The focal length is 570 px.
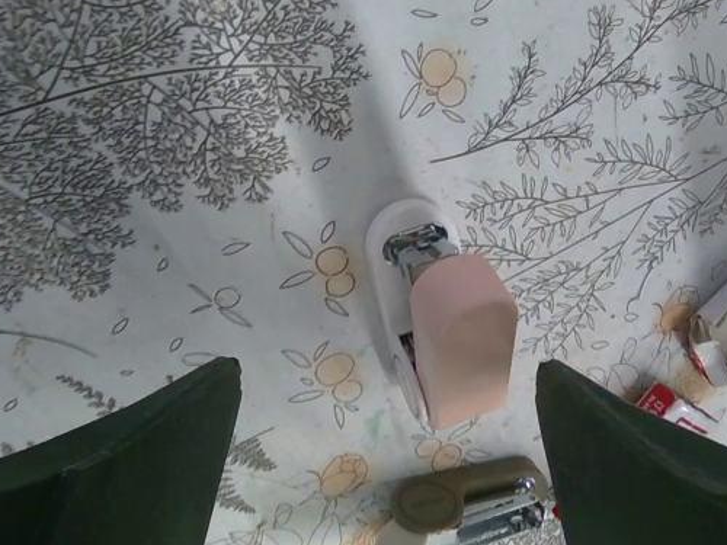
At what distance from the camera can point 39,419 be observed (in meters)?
0.162

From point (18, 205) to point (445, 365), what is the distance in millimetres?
110

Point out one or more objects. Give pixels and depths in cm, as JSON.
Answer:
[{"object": "pink stapler", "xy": [442, 332], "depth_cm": 12.5}]

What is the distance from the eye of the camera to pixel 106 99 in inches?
5.44

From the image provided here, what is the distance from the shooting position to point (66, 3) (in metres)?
0.130

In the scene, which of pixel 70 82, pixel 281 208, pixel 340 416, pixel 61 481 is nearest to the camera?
pixel 61 481

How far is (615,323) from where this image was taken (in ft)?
0.664

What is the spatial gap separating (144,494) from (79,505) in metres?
0.020

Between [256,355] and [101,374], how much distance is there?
4.3 centimetres

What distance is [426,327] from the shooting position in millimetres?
128

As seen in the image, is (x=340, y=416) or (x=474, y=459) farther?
(x=474, y=459)

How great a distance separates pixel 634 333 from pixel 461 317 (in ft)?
0.384

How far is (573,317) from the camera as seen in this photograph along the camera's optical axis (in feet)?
0.645

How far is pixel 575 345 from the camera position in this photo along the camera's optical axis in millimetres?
201

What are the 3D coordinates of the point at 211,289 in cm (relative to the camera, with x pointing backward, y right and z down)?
(-16.1, -4.2, 0.5)

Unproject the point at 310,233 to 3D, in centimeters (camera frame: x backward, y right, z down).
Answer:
(-16.2, -1.5, -1.1)

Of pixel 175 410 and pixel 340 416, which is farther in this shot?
pixel 340 416

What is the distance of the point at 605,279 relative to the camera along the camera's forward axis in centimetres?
19.4
